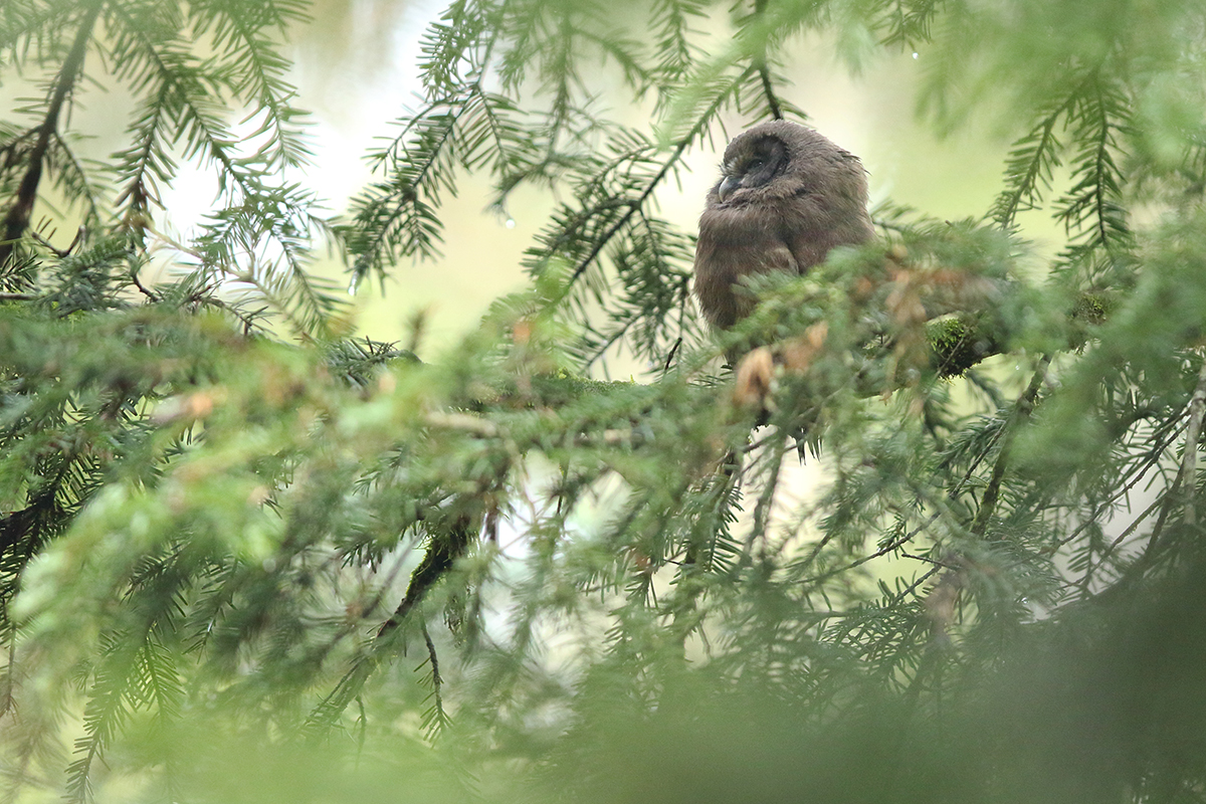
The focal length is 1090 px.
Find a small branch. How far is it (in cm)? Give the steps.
Position in the image: (1005, 446)
Opposite edges: (973, 533), (1045, 355)
Size in pixels = sqrt((1045 - 973)^2 + (533 - 355)^2) = 192 px
True size ≈ 10.5 cm
Distance from the camera = focal length * true size / size in pixels = 1090 * 10.5 / 192 = 59.6 cm
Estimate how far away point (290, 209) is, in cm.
72.7
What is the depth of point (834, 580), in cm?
56.8
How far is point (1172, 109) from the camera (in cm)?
47.5
